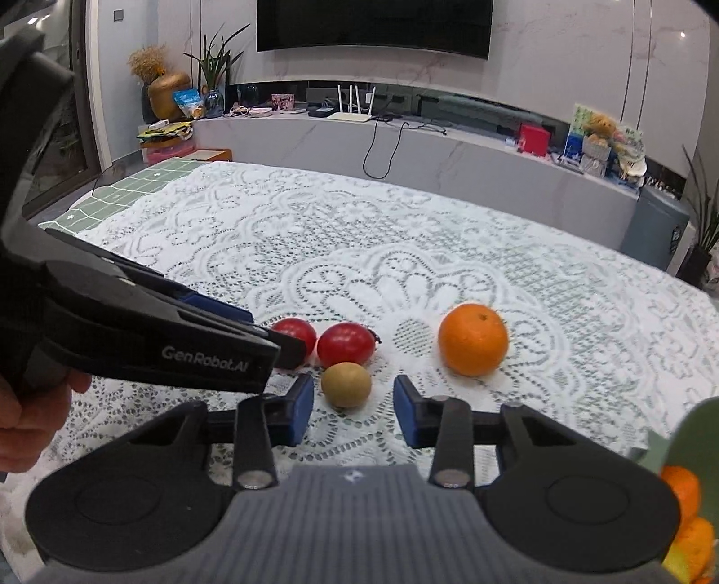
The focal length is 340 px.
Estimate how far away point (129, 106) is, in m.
1.865
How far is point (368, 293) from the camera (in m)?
0.270
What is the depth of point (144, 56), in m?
1.459
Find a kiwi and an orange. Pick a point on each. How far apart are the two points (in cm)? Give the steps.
Kiwi: at (346, 384), depth ≈ 17.8 cm
Orange: at (473, 339), depth ≈ 19.0 cm
Gap across the image ≈ 7.7 cm
Depth gap = 19.0 − 17.8 = 1.2 cm
Straight-line distance = √(gap across the image² + depth gap²) = √(7.7² + 1.2²) = 7.8 cm
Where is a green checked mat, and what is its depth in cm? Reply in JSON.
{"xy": [130, 189], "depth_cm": 47.6}
